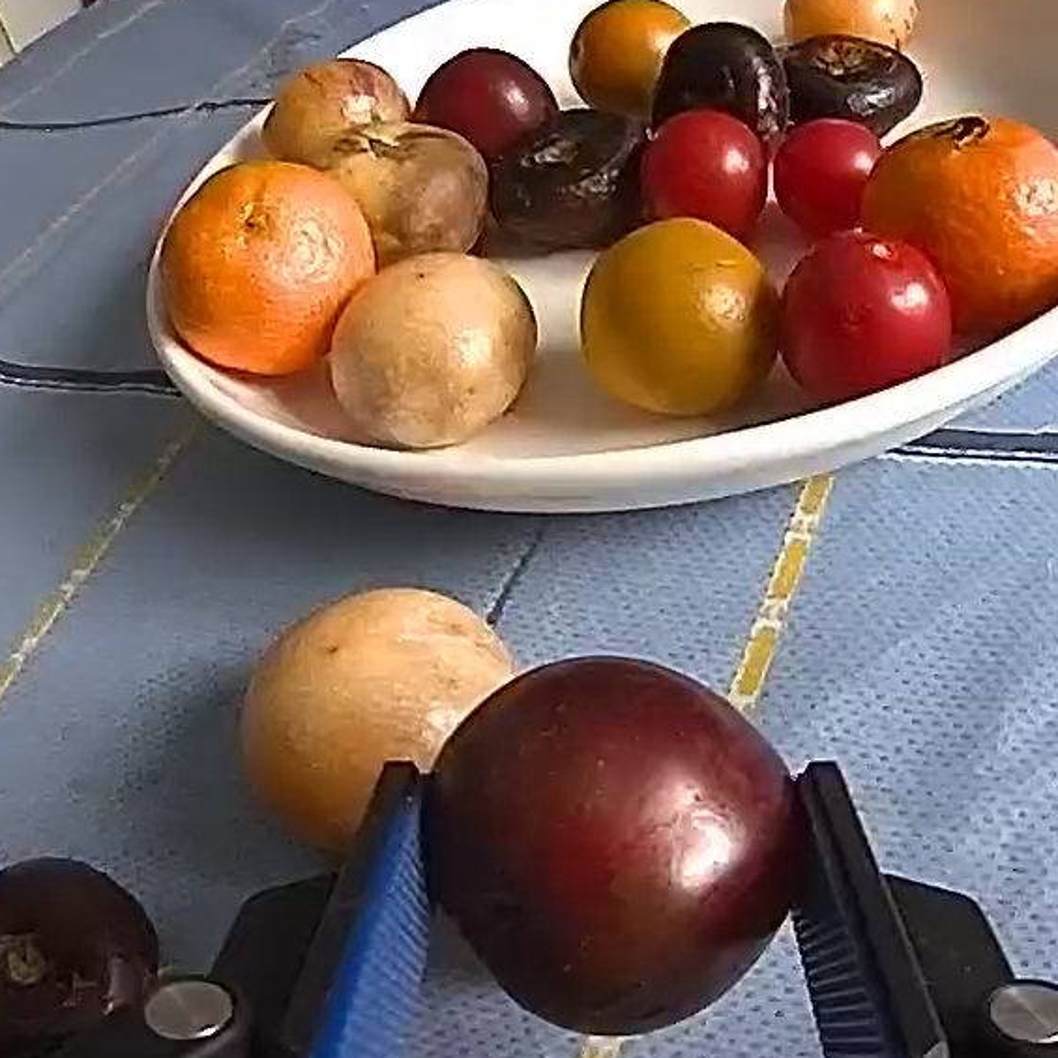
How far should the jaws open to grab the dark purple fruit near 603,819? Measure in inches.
About 1.4 in.
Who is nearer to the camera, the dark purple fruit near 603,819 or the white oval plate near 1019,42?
The dark purple fruit.
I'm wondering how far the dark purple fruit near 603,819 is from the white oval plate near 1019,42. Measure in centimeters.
About 27.0 cm.
